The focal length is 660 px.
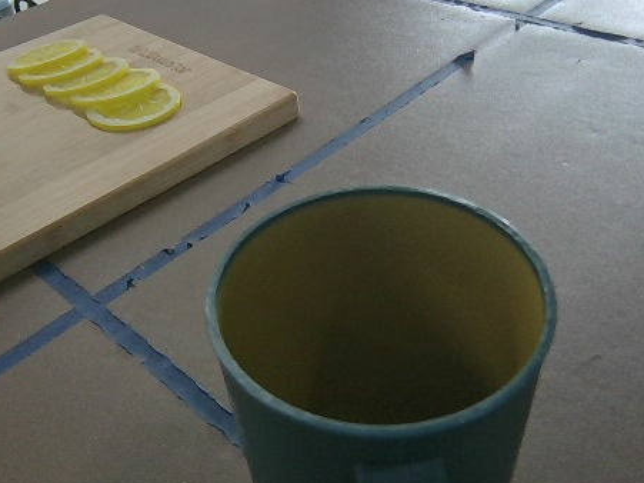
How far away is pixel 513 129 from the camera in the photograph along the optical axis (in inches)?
15.41

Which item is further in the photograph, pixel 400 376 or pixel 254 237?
pixel 400 376

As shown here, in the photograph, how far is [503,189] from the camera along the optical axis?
0.348 meters

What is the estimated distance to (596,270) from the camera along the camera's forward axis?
29.8 cm

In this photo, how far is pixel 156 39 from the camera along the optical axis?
19.39 inches

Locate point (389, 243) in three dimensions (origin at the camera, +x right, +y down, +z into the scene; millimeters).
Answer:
(20, 1, 196)

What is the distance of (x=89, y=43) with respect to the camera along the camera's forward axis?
496 millimetres

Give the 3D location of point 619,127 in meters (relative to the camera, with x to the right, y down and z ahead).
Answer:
(0.168, -0.064, 0.385)

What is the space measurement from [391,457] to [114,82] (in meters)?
0.360

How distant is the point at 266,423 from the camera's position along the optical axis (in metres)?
0.141

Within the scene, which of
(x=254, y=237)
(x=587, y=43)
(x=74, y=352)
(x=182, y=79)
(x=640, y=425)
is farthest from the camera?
(x=587, y=43)

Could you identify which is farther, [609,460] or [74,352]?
[74,352]

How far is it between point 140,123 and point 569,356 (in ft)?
0.862

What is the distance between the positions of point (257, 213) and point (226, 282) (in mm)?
178

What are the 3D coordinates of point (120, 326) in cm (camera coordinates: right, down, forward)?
(-8.8, 3.7, 28.8)

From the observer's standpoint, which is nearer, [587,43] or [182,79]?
[182,79]

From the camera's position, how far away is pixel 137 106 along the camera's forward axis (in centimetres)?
40.3

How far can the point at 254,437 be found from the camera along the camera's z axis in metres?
0.152

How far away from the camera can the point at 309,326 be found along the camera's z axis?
20.8 centimetres

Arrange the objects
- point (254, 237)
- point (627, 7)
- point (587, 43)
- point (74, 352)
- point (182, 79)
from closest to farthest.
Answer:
1. point (254, 237)
2. point (74, 352)
3. point (182, 79)
4. point (587, 43)
5. point (627, 7)

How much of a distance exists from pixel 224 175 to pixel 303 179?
0.046 m

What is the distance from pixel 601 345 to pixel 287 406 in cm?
17.6

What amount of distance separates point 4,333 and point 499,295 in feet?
0.716
